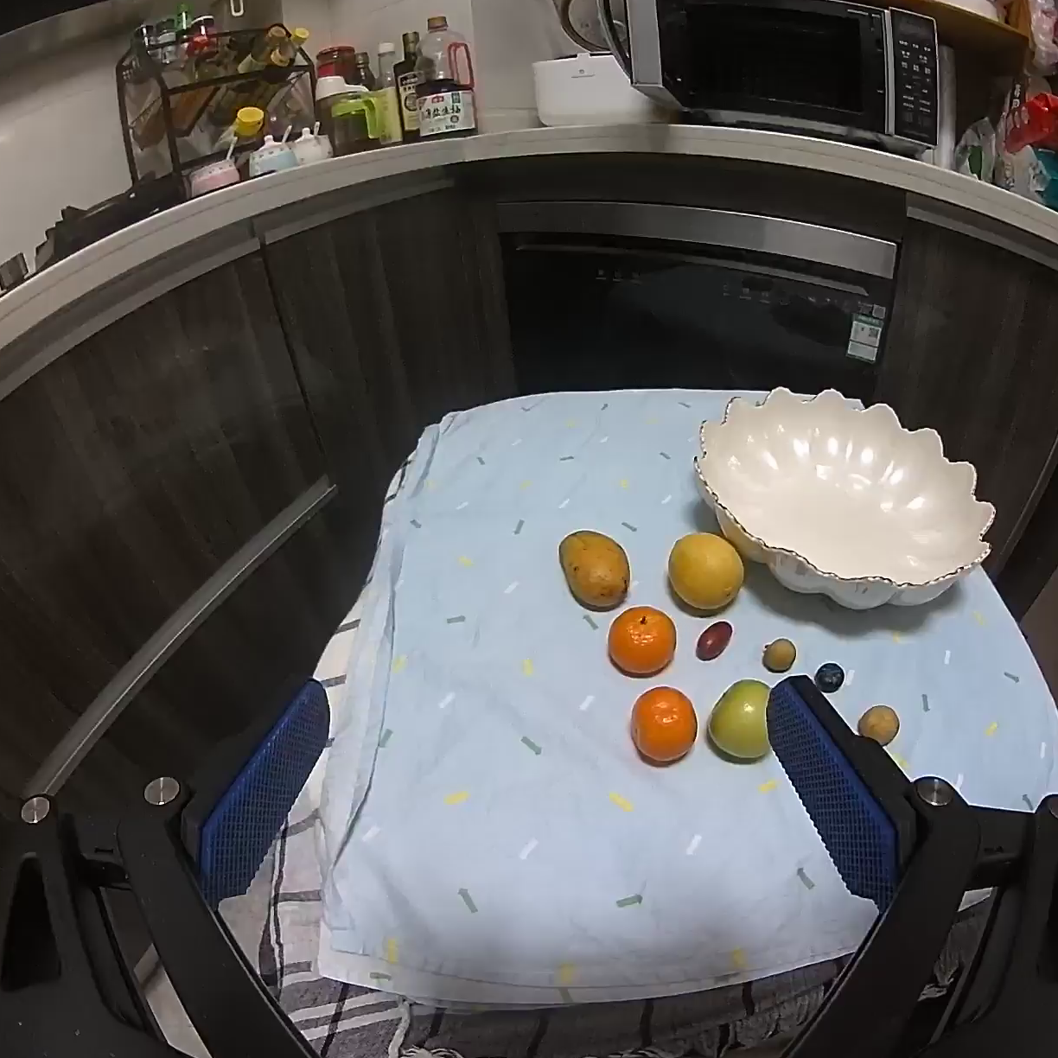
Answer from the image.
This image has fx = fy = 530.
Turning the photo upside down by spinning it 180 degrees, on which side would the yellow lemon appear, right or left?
left

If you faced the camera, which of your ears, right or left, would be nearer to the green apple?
left

